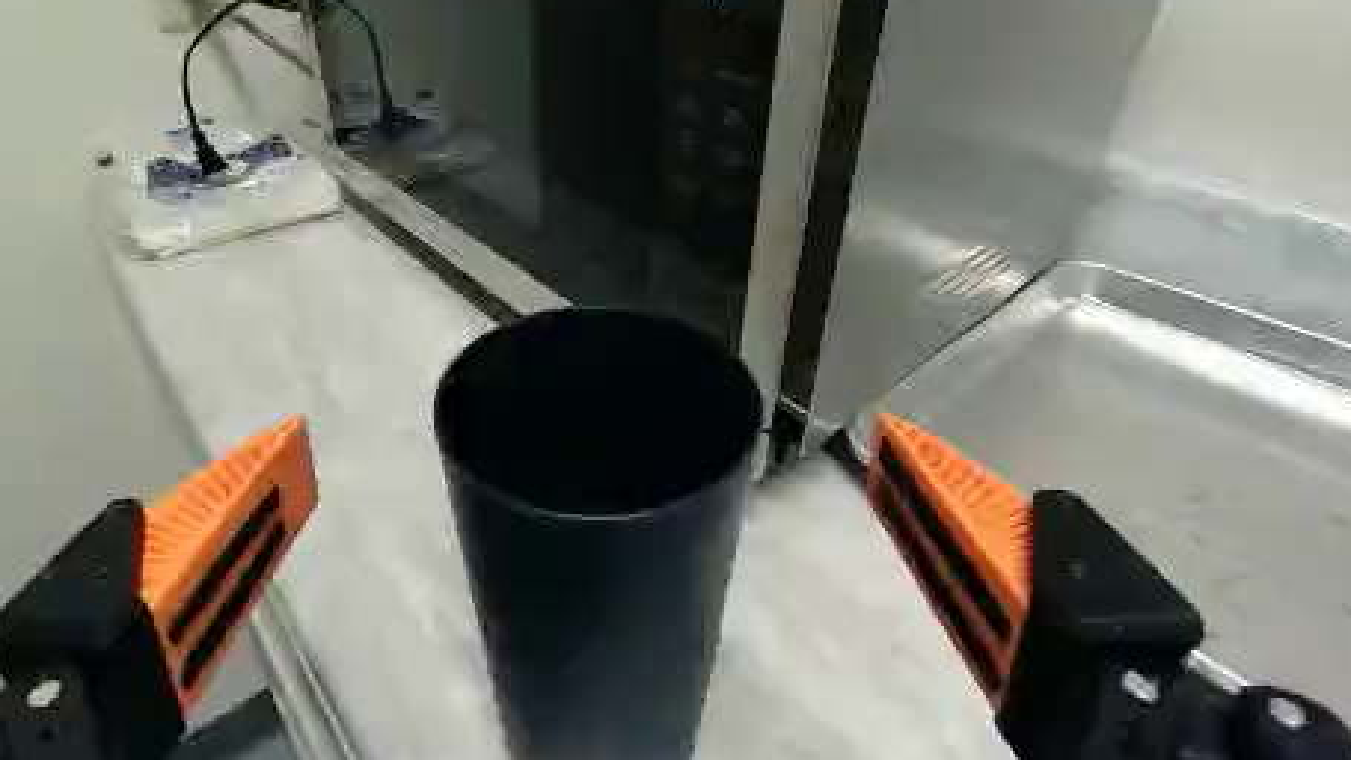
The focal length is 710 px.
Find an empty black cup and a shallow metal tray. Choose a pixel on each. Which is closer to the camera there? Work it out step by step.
Empty black cup: pixel (601, 574), depth ~ 16.2 cm
Shallow metal tray: pixel (1198, 458), depth ~ 39.4 cm
Compare the depths: 16.2 < 39.4
Answer: empty black cup
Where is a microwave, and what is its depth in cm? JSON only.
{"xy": [589, 40], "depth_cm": 32.6}
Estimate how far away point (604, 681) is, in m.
0.187
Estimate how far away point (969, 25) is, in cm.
28.7
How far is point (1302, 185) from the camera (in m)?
0.464
